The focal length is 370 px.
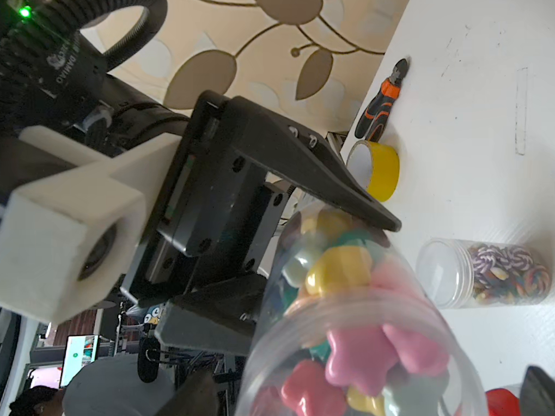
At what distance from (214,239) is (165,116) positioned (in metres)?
0.074

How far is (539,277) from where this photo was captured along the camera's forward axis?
289 mm

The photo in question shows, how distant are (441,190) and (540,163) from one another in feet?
0.453

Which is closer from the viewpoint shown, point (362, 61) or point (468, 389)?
point (468, 389)

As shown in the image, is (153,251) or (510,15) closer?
(153,251)

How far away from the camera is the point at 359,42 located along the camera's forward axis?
0.661 m

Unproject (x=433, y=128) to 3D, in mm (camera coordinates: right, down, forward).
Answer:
(213, -101, 464)

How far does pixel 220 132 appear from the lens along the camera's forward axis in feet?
0.558

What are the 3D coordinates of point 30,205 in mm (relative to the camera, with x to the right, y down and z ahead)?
(-56, -1, 102)

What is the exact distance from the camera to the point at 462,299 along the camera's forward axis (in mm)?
266

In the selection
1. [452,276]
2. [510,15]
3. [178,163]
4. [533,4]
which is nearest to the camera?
[178,163]

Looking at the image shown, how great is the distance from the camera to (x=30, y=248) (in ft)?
0.337

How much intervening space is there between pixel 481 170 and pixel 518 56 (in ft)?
0.396

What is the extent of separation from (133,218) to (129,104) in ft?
0.414

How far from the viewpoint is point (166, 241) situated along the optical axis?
0.188 m

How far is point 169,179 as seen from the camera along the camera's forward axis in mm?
181

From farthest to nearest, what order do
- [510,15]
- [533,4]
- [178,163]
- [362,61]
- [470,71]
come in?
1. [362,61]
2. [470,71]
3. [510,15]
4. [533,4]
5. [178,163]

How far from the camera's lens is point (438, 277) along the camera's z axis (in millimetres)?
277

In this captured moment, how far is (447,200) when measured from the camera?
427mm

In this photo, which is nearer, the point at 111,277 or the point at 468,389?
the point at 468,389

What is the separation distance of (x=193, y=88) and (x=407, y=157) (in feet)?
1.333

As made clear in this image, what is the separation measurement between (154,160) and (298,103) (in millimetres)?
601

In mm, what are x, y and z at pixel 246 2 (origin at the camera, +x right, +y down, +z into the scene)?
(-46, -315, 611)
